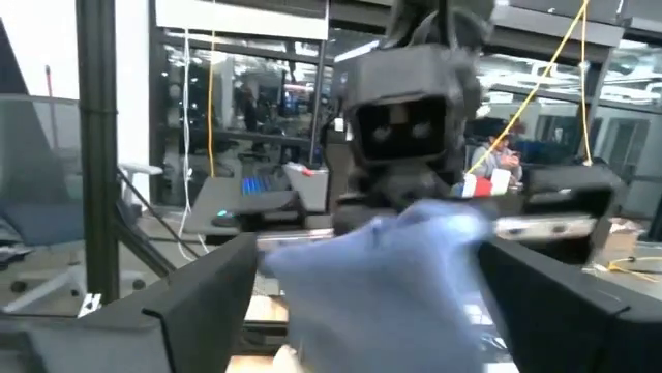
Compared with the spot at pixel <145, 355>, the spot at pixel <451, 26> is farther from the lens by fourteen centimetres.
The real-world distance between the spot at pixel <145, 355> and the spot at pixel <562, 68> is approximately four hundred fifty-two centimetres.
The estimated depth of the spot at pixel <515, 289> from the camera is eight centimetres.
